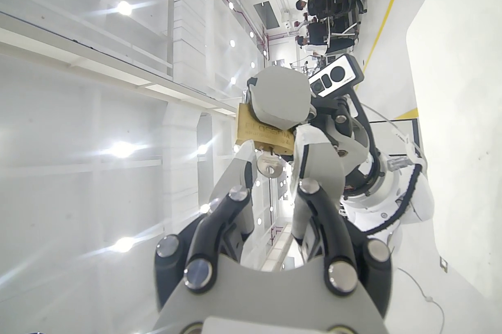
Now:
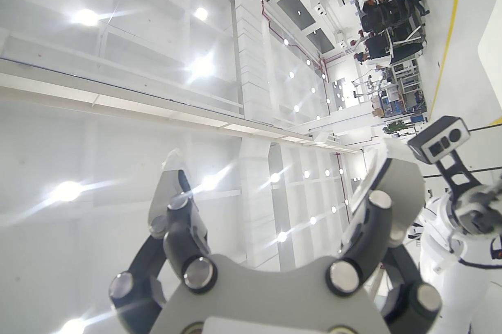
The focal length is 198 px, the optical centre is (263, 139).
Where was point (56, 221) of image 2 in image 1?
out of view
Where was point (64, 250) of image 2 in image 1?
out of view
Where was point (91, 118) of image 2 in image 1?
out of view
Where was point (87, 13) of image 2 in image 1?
out of view
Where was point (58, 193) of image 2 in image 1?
out of view
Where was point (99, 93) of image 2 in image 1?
out of view
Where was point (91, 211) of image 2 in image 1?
out of view
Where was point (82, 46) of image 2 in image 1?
out of view
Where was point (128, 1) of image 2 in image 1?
out of view
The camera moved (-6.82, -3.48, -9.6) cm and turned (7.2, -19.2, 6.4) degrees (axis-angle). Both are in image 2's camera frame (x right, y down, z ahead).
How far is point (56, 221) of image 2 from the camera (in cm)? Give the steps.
In image 1: out of view, so can't triangulate
Depth by eye ≈ 231.8 cm
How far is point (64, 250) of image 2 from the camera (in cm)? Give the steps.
In image 1: out of view, so can't triangulate
Depth by eye ≈ 231.3 cm
